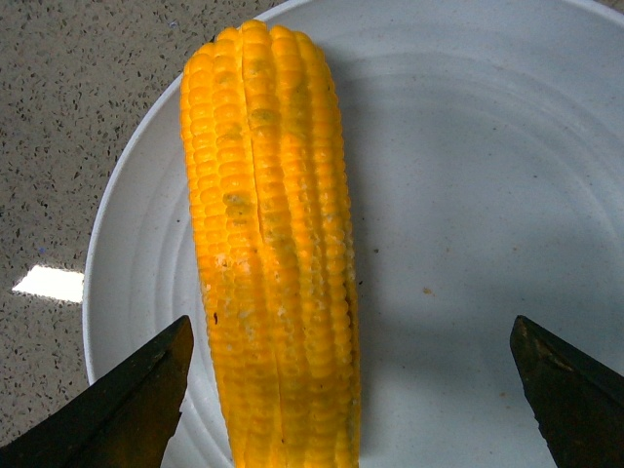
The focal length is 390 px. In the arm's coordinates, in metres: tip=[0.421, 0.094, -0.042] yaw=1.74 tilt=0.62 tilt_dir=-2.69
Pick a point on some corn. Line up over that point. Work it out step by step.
Corn: pixel (268, 245)
Where the gripper would land: (346, 321)
Error right in the image ~ -0.020 m
Error up in the image ~ 0.021 m
Image right, in the arm's axes = (cos(yaw), sin(yaw)) = (cos(1.74), sin(1.74)) = (-0.168, 0.986)
Image up, in the arm's axes = (-sin(yaw), cos(yaw)) = (-0.986, -0.168)
Move = error right * image right + error up * image up = -0.020 * (-0.168, 0.986) + 0.021 * (-0.986, -0.168) = (-0.017, -0.023) m
New position = tip + move = (0.421, 0.094) + (-0.017, -0.023) = (0.404, 0.071) m
Length of the move = sqrt((-0.017)**2 + (-0.023)**2) = 0.029 m
Lined up before moving (within 0.02 m)? 0.029 >= 0.02, so no
